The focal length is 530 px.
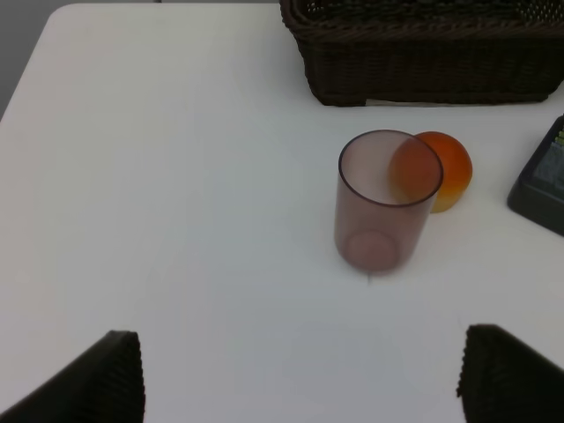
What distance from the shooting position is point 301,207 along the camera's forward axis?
0.47 m

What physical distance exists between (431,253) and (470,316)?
0.06m

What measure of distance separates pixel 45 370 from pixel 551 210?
0.40m

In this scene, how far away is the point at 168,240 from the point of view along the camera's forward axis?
0.45 metres

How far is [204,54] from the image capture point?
585 mm

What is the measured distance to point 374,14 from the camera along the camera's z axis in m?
0.58

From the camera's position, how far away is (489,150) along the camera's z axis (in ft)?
1.64

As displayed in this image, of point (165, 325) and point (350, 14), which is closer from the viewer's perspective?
point (165, 325)

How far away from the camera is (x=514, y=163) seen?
49.1 cm

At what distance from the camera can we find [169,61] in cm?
57.9

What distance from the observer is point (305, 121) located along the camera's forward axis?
52.6 centimetres

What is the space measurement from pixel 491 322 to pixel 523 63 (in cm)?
22.8

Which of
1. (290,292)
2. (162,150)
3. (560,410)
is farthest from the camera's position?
(162,150)

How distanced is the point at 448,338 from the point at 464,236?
9.4 cm

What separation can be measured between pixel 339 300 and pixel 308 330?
0.04 m

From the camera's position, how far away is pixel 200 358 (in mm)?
390

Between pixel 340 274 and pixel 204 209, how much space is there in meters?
0.13

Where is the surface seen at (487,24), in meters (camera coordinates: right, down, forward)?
(0.164, -0.146, 0.428)

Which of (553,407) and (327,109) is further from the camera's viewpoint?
(327,109)

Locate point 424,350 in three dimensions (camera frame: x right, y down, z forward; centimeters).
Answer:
(10.4, 10.3, 39.0)

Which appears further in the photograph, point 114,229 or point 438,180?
point 114,229

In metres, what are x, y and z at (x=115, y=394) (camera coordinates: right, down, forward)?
(-0.031, 0.035, 0.101)

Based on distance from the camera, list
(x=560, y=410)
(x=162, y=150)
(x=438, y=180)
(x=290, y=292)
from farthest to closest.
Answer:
(x=162, y=150) > (x=290, y=292) > (x=438, y=180) > (x=560, y=410)
